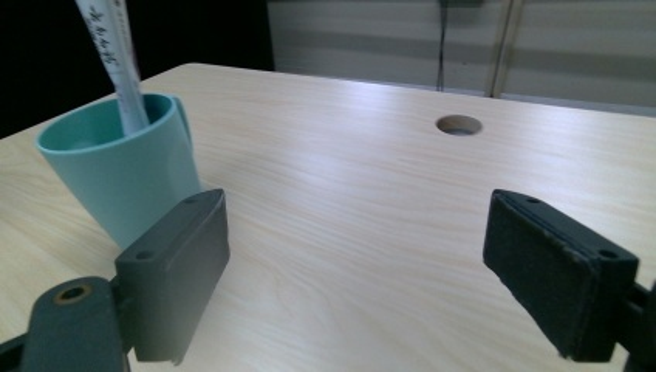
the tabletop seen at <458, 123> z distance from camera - 37.6 cm
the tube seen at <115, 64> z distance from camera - 21.3 cm
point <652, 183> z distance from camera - 27.3 cm
